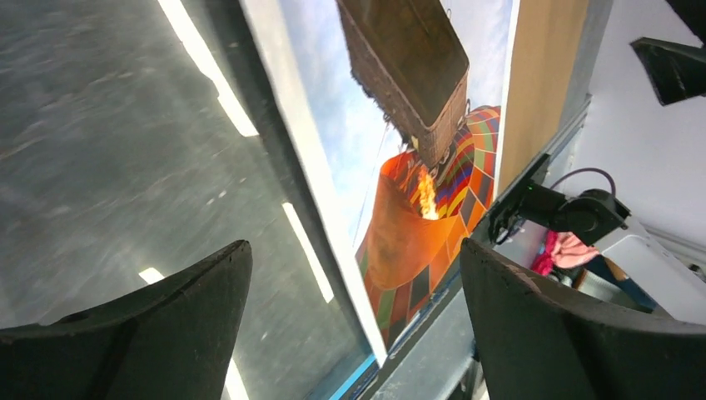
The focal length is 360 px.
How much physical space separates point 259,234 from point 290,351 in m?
0.136

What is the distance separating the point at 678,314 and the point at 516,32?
1.477 feet

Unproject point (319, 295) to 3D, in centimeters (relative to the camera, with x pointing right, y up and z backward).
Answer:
(-3.4, -8.1, -30.9)

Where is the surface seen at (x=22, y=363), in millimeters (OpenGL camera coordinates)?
(-46, -22, -48)

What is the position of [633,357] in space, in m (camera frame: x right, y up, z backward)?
(0.043, -0.024, -0.055)

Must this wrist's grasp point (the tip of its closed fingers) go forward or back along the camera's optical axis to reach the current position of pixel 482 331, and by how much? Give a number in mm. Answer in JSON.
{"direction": "back", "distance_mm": 29}

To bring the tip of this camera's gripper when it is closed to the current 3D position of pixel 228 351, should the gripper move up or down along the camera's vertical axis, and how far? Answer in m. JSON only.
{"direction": "down", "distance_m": 0.033}

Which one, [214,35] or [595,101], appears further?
[595,101]

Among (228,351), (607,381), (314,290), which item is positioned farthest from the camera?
(314,290)

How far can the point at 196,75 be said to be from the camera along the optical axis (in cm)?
16.3

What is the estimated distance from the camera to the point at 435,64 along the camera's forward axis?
259 millimetres

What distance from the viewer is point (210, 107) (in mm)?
174

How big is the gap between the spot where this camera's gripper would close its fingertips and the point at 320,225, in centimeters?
12.4

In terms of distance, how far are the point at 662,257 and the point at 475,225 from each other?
0.264m

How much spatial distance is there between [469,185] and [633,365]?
14.66 inches

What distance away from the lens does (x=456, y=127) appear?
329 mm

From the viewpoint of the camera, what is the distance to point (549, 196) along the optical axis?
58.1cm

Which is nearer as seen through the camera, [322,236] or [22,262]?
[22,262]

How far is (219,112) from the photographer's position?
7.02 inches

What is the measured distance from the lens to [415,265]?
368mm

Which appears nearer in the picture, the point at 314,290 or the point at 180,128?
the point at 180,128

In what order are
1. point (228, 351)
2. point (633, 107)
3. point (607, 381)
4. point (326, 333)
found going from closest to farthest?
point (607, 381) < point (228, 351) < point (326, 333) < point (633, 107)

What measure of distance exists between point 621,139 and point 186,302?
903 millimetres

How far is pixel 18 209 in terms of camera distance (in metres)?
0.137

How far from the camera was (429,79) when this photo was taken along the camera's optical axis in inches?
10.19

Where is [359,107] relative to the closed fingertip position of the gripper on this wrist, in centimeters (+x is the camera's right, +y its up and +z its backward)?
(0.2, 7.3, -6.1)

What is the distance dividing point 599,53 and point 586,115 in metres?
0.133
